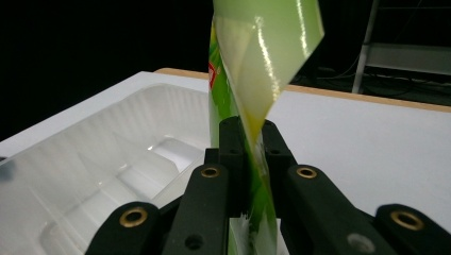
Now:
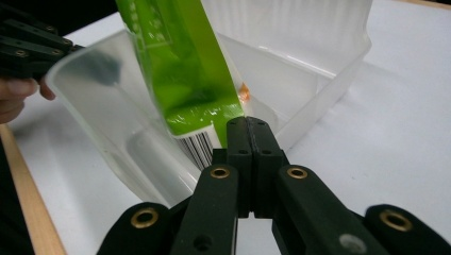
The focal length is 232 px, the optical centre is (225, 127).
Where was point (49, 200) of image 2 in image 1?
out of view
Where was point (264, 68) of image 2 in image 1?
[151, 153]
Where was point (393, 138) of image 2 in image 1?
hidden
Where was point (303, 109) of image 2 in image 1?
[171, 182]
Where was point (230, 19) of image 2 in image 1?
[133, 117]
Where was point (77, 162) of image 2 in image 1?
out of view
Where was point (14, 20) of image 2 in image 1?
out of view
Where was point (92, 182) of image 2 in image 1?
out of view
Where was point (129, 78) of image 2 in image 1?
[41, 176]
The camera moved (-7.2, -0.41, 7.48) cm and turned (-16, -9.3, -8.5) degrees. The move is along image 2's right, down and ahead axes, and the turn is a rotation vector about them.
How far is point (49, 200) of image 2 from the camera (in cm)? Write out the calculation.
In image 1: out of view, so can't triangulate
Depth by eye ≈ 20.0 cm
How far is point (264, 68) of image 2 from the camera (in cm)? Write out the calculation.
In image 1: (151, 153)
Lens distortion: small
With the camera's turn undone = (151, 153) rotated by (16, 9.3, 8.5) degrees = (192, 80)
Shift in x = 192 - 264 = -72 px
Pixels from centre = 192 - 225 = -33 px
Depth = (focal length * move right - pixels from centre * move ahead) / shift = (232 * (-7.2) - (-33) * 7.48) / (-72) = (-1670.4 - (-246.84)) / (-72) = -1423.56 / (-72) = 19.8 cm
